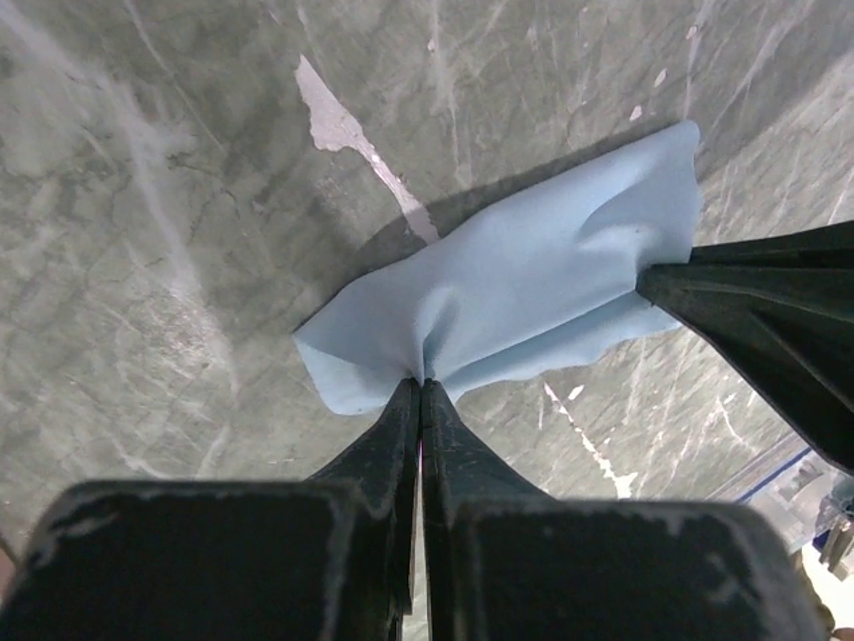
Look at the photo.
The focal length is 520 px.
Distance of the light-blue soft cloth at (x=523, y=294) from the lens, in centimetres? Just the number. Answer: 16
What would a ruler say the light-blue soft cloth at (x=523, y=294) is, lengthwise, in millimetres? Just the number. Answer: 133
